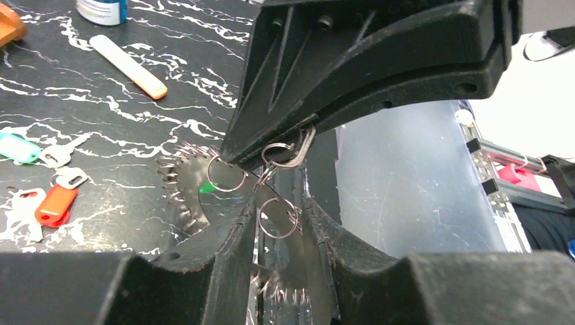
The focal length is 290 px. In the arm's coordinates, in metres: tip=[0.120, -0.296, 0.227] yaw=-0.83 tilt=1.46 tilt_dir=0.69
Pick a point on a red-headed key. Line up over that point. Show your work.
Red-headed key: pixel (53, 214)
Where the gripper would land: (198, 278)
Error right in the picture ~ -0.146 m
Error up in the picture ~ 0.042 m
Picture right, in the arm's axes = (cos(yaw), sin(yaw)) = (cos(-0.83), sin(-0.83)) = (0.675, -0.738)
Picture up, in the arm's axes = (-sin(yaw), cos(yaw)) = (0.738, 0.675)
Move = error right * picture right + error up * picture up = -0.146 * (0.675, -0.738) + 0.042 * (0.738, 0.675) = (-0.068, 0.136) m
New position = tip + move = (0.120, -0.296) + (-0.068, 0.136) = (0.052, -0.160) m
Distance to move = sqrt((-0.068)**2 + 0.136**2) = 0.152 m
Lined up to begin with (within 0.02 m)? 0.152 >= 0.02, so no
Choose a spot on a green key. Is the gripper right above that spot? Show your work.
Green key: pixel (18, 149)
Where the gripper would land: (198, 278)
Error right in the picture ~ -0.199 m
Error up in the picture ~ 0.105 m
Picture right, in the arm's axes = (cos(yaw), sin(yaw)) = (cos(-0.83), sin(-0.83)) = (0.675, -0.738)
Picture up, in the arm's axes = (-sin(yaw), cos(yaw)) = (0.738, 0.675)
Move = error right * picture right + error up * picture up = -0.199 * (0.675, -0.738) + 0.105 * (0.738, 0.675) = (-0.057, 0.218) m
New position = tip + move = (0.120, -0.296) + (-0.057, 0.218) = (0.063, -0.078) m
Distance to move = sqrt((-0.057)**2 + 0.218**2) = 0.225 m
Lined up (within 0.02 m)? 0.225 >= 0.02, so no
